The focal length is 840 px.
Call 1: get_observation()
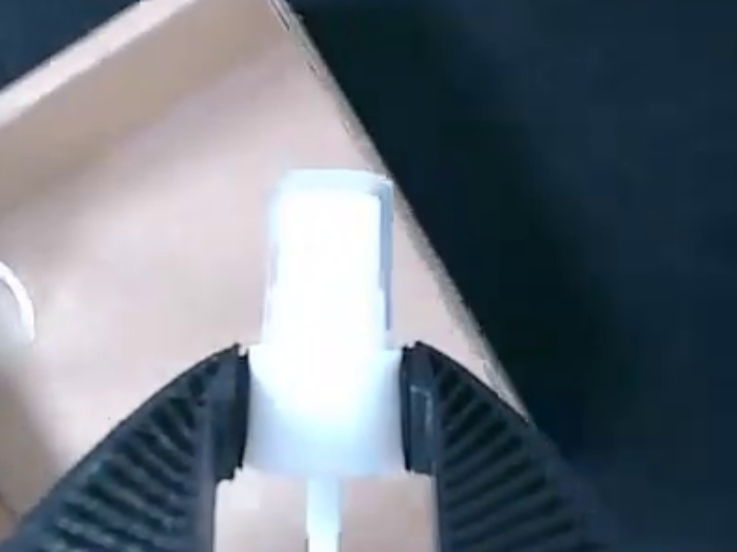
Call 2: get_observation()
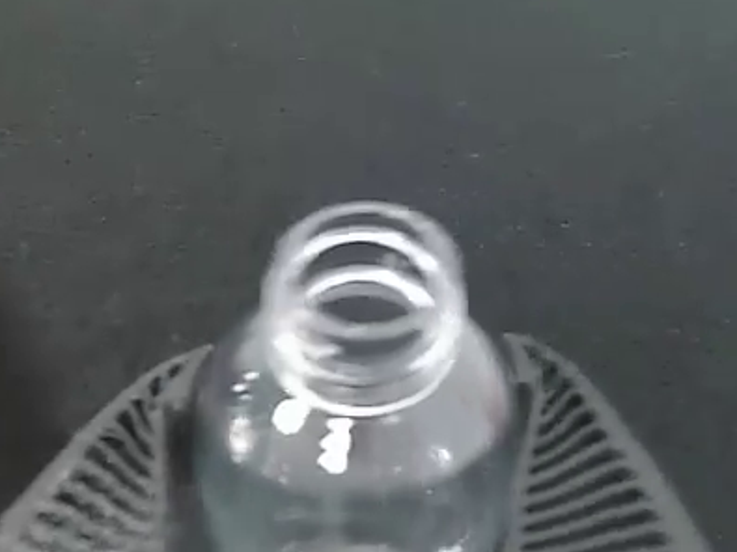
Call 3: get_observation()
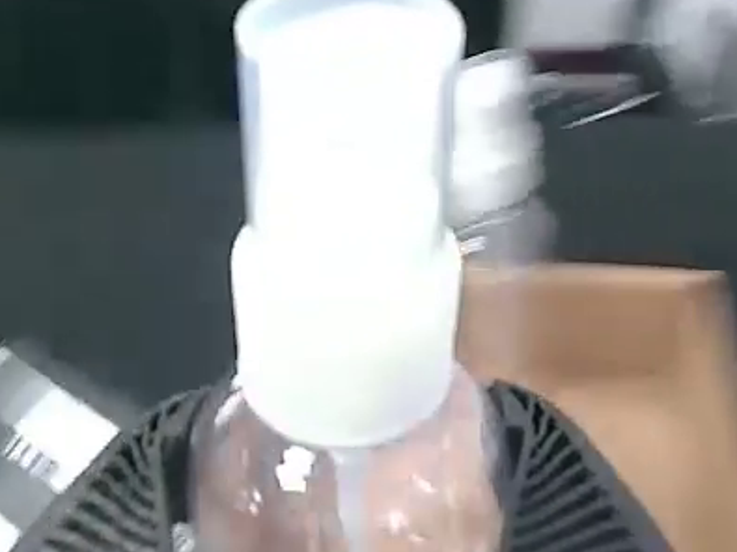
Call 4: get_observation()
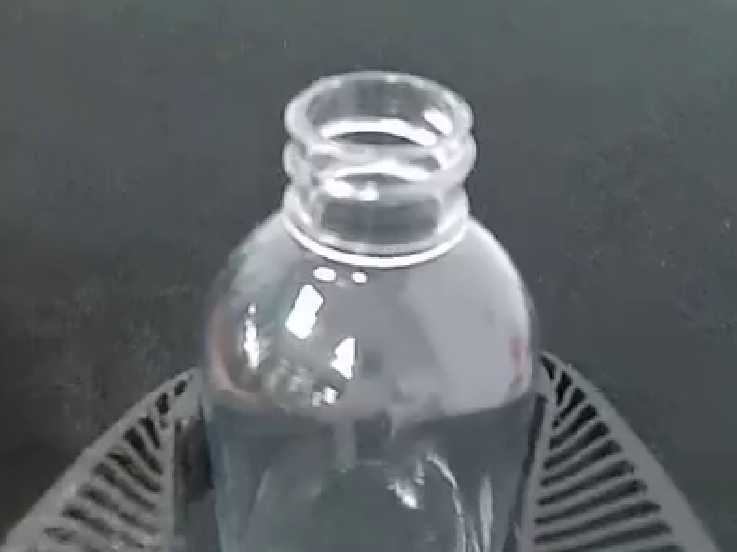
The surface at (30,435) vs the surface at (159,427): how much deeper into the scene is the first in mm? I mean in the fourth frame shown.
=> ~83 mm
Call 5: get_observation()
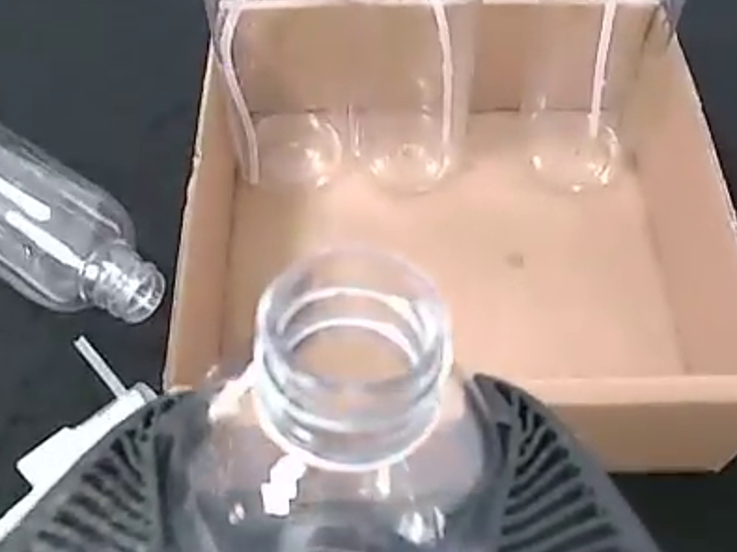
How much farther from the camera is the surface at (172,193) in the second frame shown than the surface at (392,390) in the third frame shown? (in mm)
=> 145 mm
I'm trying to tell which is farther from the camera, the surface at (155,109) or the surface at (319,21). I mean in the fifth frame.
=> the surface at (155,109)
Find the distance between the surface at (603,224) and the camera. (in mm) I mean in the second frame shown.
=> ~237 mm
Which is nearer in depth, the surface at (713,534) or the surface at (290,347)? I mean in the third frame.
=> the surface at (290,347)
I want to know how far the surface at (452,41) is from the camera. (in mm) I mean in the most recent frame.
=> ~248 mm
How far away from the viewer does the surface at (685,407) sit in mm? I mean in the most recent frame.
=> ~204 mm
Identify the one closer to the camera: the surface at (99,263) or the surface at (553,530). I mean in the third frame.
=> the surface at (553,530)
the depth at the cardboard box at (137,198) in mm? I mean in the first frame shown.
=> ~237 mm
